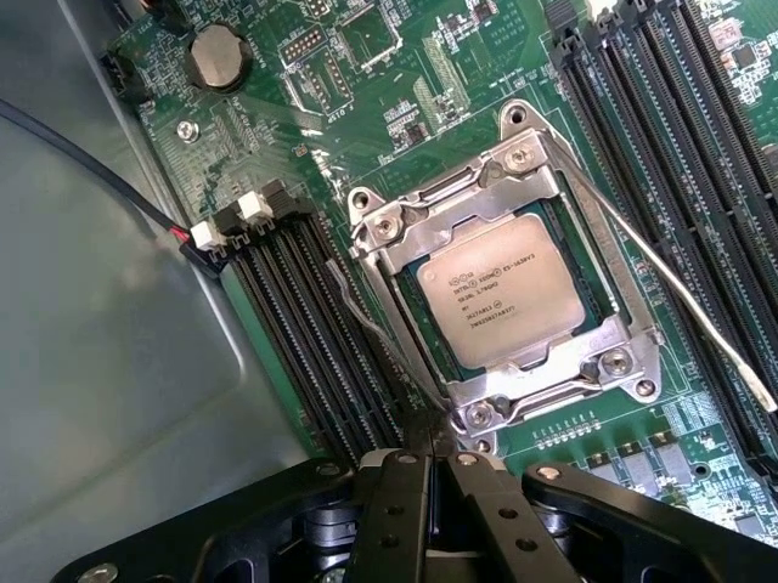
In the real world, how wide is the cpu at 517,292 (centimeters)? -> Approx. 4.3cm
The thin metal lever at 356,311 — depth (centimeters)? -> Approx. 16.6cm
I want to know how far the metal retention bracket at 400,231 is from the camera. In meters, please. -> Approx. 0.154m
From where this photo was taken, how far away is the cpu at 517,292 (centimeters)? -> Approx. 14.7cm
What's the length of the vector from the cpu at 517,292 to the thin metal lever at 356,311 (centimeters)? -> Approx. 5.4cm
